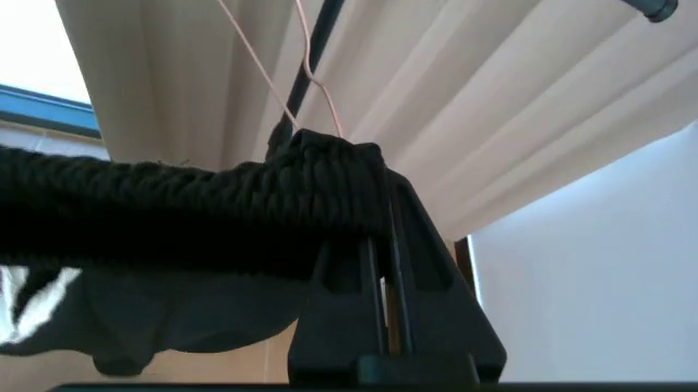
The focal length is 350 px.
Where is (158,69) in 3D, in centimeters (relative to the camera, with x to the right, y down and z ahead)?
(-42.0, -28.1, 77.0)

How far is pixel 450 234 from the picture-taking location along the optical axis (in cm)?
161.6

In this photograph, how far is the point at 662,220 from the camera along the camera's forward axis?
915 mm

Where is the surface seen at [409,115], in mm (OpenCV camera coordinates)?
(150, -201, 880)

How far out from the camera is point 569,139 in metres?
0.973

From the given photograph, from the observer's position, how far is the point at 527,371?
1.208 m

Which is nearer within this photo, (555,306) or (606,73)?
(606,73)

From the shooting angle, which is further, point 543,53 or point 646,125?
point 646,125

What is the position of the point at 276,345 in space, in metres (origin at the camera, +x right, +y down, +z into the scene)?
(-0.250, 0.511, 1.205)

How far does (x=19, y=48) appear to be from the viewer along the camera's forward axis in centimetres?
101.3

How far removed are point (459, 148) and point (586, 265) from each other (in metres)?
0.547

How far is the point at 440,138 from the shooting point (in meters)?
0.942

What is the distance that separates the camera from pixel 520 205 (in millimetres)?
1308

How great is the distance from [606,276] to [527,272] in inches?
10.89

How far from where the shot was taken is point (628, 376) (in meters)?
0.928

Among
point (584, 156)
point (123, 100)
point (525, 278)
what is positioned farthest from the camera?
point (525, 278)

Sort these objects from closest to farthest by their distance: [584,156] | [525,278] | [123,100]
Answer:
[123,100], [584,156], [525,278]

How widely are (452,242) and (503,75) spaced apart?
41.41 inches

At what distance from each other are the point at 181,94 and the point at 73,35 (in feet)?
0.697

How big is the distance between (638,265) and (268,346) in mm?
1131

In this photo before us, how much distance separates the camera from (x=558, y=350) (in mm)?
1116

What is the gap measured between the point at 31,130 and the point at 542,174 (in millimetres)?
1727

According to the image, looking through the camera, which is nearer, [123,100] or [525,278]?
[123,100]
